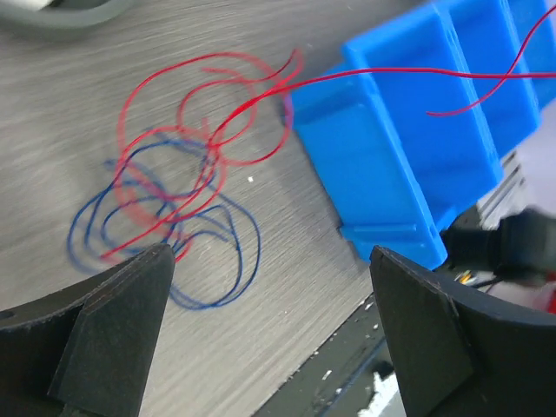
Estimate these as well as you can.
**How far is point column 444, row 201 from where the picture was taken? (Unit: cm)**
About 43cm.

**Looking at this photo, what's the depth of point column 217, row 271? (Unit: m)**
0.30m, roughly.

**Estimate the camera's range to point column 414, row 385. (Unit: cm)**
Somewhere near 10cm.

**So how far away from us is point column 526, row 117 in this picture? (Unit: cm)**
Roughly 45cm.

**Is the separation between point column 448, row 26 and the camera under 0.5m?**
Yep

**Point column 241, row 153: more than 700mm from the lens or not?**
Nope

